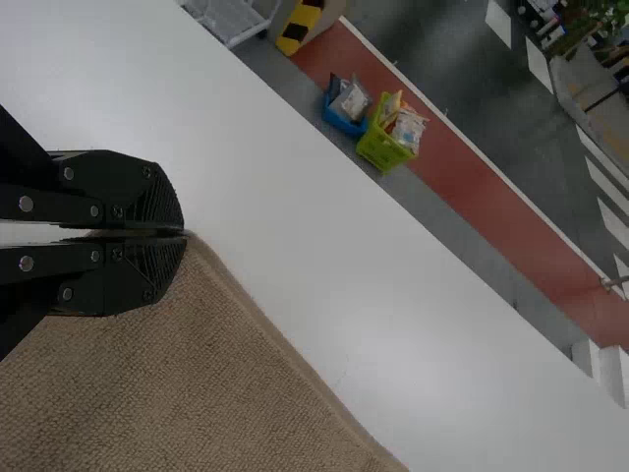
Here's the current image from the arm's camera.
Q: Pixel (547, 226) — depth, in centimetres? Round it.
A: about 287 cm
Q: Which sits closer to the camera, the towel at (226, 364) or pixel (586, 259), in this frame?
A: the towel at (226, 364)
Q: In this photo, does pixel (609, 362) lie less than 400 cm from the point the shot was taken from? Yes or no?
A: yes
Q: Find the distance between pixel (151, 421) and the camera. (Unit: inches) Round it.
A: about 7 in
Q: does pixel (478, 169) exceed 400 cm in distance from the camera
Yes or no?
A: no
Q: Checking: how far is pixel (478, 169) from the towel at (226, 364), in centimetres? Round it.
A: about 276 cm
